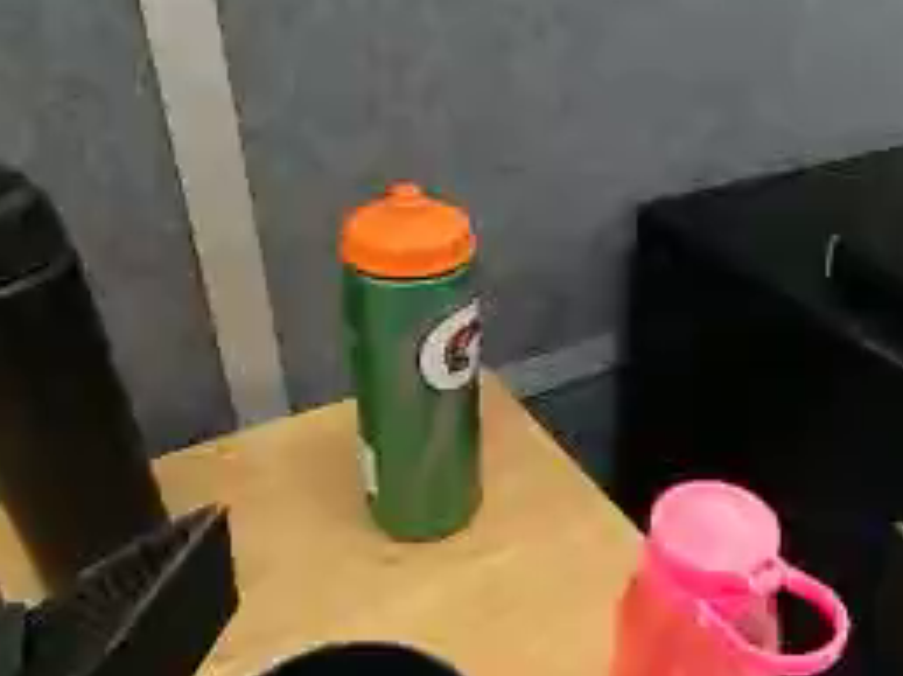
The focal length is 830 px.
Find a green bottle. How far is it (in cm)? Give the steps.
Pixel: (404, 246)
Edges: (350, 365), (476, 359)
Size in pixels = sqrt((476 - 350)**2 + (365 - 359)**2) = 126 px
Real size ~ 6.8 cm
Distance = focal length * real size / size in pixels = 830 * 6.8 / 126 = 44.8 cm
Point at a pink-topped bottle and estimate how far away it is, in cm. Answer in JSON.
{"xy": [701, 660], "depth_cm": 30.6}
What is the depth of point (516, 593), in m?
0.486
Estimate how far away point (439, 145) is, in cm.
61.3
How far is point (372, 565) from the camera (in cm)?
50.2
